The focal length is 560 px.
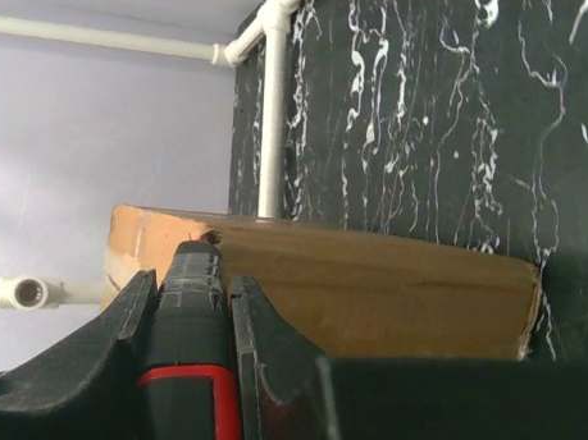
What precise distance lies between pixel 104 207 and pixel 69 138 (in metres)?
0.124

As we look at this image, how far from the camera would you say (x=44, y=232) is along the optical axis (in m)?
0.838

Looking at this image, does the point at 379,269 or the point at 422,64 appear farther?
the point at 422,64

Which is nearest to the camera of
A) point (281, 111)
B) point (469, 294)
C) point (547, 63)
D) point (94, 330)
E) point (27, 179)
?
point (94, 330)

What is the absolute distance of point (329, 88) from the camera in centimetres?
60.5

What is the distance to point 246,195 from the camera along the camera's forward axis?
827 millimetres

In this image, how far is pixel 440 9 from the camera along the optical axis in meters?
0.449

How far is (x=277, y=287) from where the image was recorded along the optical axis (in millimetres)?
274

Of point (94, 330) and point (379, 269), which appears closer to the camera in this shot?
point (94, 330)

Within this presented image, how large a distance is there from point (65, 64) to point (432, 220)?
2.207 feet

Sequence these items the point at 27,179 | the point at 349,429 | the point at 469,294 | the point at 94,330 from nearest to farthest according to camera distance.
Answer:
the point at 349,429
the point at 94,330
the point at 469,294
the point at 27,179

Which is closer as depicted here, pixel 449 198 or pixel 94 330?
pixel 94 330

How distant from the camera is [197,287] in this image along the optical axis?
5.05 inches

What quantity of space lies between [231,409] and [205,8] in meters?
0.871

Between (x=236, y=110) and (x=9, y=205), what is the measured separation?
38.9 centimetres

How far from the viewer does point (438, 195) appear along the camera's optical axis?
1.427ft

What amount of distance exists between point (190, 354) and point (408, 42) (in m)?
0.438

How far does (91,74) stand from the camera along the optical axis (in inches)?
34.15

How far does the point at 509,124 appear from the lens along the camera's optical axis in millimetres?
376

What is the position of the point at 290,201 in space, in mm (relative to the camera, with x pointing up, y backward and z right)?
(22, -682, -7)

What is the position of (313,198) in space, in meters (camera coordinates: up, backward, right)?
(0.023, -0.625, 0.019)

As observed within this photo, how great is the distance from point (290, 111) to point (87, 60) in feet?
1.269

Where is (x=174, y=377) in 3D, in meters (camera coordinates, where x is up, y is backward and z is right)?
(-0.026, -0.091, -0.020)
